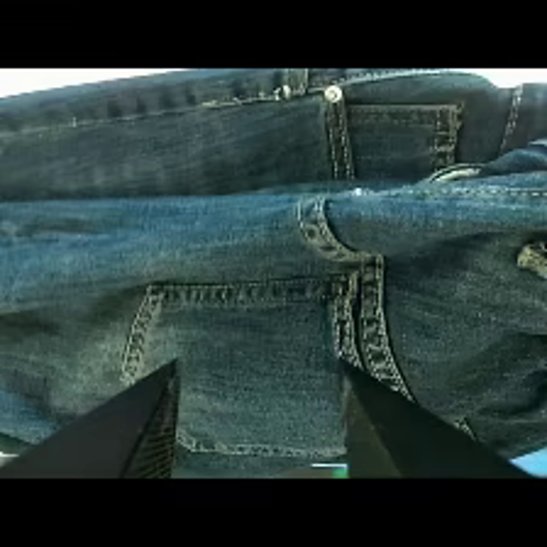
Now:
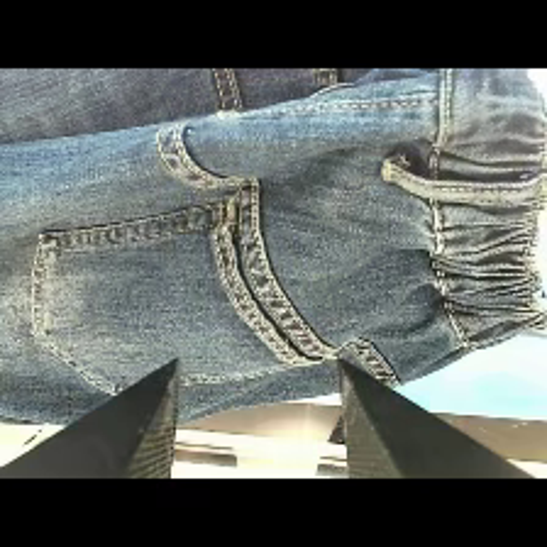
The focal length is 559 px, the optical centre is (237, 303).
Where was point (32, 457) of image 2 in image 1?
on the gripper
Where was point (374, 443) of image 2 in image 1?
on the gripper
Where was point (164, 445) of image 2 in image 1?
on the gripper
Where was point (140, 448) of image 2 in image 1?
on the gripper
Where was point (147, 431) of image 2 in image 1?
on the gripper
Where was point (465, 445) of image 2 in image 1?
on the gripper
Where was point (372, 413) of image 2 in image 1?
on the gripper
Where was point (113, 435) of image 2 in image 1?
on the gripper
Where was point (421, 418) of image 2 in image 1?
on the gripper
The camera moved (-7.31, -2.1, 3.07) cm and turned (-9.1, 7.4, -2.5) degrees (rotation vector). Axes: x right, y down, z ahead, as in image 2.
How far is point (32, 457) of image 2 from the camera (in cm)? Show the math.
Match in image 1: it moves with the camera, so can't triangulate
Depth ≈ 10.6 cm
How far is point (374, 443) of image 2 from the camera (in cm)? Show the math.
Match in image 1: it moves with the camera, so can't triangulate
Depth ≈ 13.0 cm
